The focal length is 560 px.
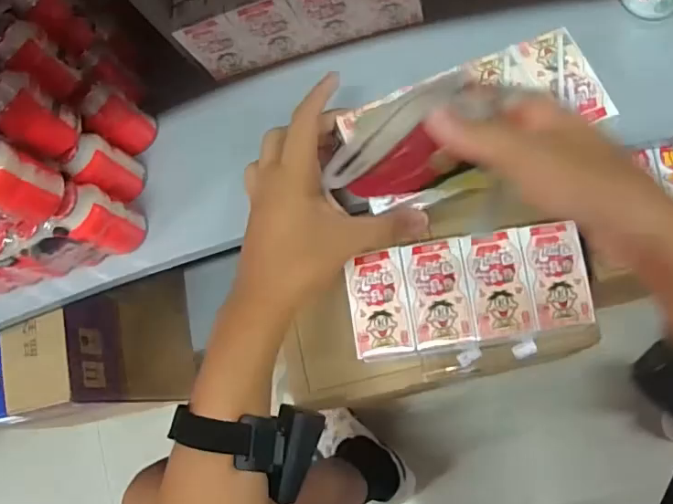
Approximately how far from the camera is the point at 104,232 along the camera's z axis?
0.441 metres

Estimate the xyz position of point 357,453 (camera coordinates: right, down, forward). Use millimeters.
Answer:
(27, 296, 795)

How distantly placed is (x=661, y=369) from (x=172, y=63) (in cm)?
48.8

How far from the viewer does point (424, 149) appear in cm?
30.7

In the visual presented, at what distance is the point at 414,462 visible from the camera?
0.860m

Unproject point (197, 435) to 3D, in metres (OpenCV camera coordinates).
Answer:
(-0.090, 0.112, 0.334)

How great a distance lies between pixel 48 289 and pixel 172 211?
16.8 cm

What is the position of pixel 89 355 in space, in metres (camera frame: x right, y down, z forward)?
(-0.319, 0.120, 0.661)

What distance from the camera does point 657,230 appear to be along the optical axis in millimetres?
248

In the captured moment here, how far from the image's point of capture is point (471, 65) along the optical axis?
0.402 meters

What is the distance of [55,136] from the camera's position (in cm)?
38.7

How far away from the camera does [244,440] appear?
0.335 meters

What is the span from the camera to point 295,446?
378 millimetres

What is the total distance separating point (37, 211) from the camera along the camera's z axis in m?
0.396
